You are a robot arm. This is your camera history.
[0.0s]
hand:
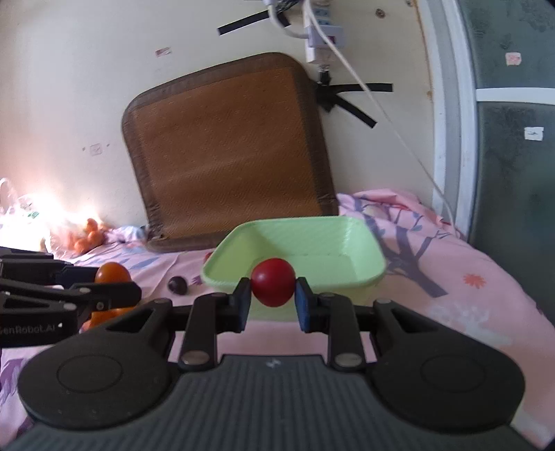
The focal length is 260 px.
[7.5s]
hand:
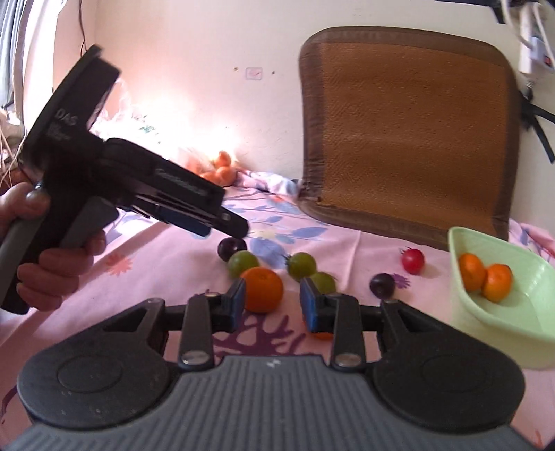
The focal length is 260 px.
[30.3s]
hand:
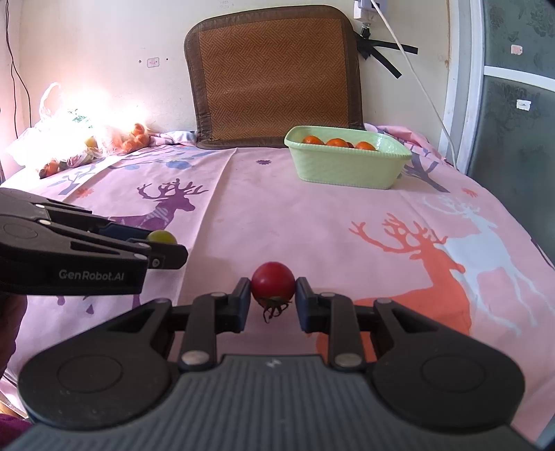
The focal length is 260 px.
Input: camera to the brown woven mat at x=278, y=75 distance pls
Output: 0.497 meters
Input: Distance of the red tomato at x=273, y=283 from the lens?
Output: 0.130 meters
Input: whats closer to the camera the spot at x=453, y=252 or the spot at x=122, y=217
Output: the spot at x=453, y=252
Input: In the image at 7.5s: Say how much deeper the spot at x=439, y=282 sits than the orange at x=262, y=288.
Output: 0.060 meters
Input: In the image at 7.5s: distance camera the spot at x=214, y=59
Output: 0.424 meters
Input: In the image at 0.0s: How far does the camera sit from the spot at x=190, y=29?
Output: 0.385 meters
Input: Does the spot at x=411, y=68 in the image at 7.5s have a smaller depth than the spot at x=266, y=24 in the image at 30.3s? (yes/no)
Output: yes
